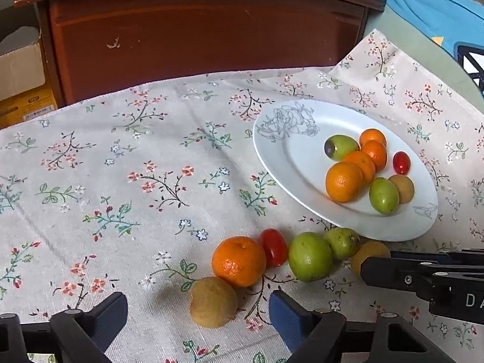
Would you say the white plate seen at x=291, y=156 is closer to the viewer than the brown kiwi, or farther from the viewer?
Farther
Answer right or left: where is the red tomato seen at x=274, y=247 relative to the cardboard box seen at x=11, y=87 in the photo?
Right
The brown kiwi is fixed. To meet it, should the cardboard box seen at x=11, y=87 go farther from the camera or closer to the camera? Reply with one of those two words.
Closer
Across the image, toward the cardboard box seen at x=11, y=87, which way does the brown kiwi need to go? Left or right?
Left
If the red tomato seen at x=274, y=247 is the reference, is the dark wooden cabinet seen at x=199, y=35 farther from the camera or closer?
Farther
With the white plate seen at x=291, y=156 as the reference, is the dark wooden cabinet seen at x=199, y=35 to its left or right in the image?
Left
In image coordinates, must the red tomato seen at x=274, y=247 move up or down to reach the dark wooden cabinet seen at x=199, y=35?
Up
